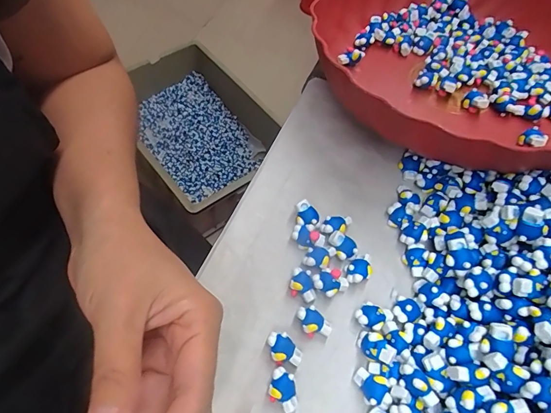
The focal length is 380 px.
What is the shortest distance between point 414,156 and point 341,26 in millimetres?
152

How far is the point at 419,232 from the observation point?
25.5 centimetres

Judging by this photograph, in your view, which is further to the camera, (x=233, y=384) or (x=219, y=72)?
(x=219, y=72)

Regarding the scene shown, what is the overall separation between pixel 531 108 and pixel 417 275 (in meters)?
0.162

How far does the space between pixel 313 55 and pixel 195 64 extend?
1.127 m

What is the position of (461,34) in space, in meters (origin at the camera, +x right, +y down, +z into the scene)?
(0.169, -0.158, 0.360)

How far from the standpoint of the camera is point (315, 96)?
1.074 feet

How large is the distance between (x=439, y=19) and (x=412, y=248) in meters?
0.240

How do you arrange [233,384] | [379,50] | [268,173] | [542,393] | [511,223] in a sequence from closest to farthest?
[542,393] → [233,384] → [511,223] → [268,173] → [379,50]

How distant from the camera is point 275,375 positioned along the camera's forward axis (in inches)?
8.11

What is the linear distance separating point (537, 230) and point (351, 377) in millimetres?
133

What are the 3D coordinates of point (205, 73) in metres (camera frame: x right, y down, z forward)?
(-0.226, -0.429, 1.210)

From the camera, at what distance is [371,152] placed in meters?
0.307

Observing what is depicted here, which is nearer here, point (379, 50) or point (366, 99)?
point (366, 99)

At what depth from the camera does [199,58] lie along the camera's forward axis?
1.194 m

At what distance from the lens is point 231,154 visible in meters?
1.164

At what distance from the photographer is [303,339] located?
22.5cm

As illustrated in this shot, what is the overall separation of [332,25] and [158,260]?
0.280m

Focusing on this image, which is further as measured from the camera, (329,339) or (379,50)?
(379,50)

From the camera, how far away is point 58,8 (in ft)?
0.774

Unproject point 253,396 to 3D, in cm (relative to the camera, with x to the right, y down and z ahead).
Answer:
(-1.3, 10.5, 20.8)

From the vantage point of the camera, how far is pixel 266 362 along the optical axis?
217mm

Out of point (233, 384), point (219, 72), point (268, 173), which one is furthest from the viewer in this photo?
point (219, 72)
